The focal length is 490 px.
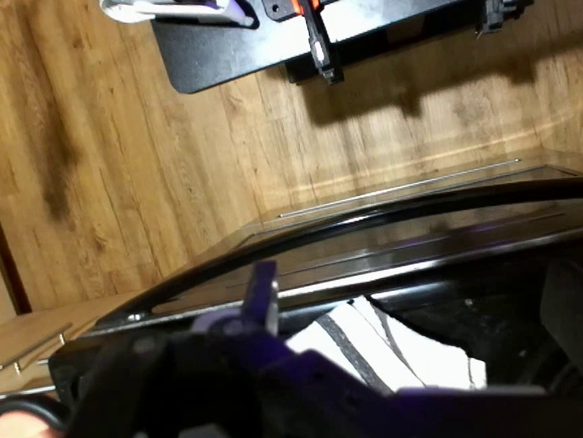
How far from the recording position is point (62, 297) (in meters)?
1.599

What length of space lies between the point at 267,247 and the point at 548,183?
1.002 feet

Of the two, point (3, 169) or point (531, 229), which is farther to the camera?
point (3, 169)

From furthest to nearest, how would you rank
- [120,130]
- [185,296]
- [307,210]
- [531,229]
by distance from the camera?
[120,130] > [307,210] > [185,296] > [531,229]

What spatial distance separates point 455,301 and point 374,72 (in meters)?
1.015

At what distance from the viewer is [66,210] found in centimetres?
154.6

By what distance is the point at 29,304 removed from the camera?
1.638 meters

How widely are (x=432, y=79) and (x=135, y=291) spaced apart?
1.080 meters

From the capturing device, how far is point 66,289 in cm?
159.1

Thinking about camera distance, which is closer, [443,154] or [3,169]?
[443,154]

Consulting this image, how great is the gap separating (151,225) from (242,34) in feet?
3.343

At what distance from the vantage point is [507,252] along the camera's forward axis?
467 millimetres

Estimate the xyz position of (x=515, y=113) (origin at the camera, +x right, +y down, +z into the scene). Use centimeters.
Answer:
(59.7, -28.1, 129.4)

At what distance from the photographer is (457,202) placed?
513mm

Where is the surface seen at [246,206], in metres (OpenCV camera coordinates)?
(-0.132, -0.036, 1.467)

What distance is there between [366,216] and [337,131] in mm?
912

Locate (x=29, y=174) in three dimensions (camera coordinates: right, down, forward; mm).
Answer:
(-789, -134, 1542)

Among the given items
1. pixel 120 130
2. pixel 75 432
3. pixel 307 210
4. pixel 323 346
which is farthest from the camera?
pixel 120 130

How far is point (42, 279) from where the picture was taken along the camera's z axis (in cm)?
160.0

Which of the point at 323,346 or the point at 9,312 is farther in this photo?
the point at 9,312

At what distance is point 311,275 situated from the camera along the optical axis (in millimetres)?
555

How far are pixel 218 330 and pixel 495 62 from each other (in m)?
1.363

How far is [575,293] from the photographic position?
5.33 inches
